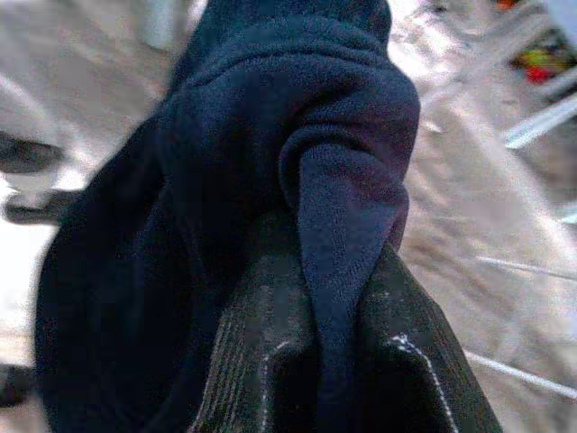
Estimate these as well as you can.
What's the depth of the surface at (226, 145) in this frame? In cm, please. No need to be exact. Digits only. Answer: 8
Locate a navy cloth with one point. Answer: (234, 180)
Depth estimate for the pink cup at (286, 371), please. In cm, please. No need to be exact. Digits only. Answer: Not in frame
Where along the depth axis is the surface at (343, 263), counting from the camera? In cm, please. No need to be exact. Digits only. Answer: 6
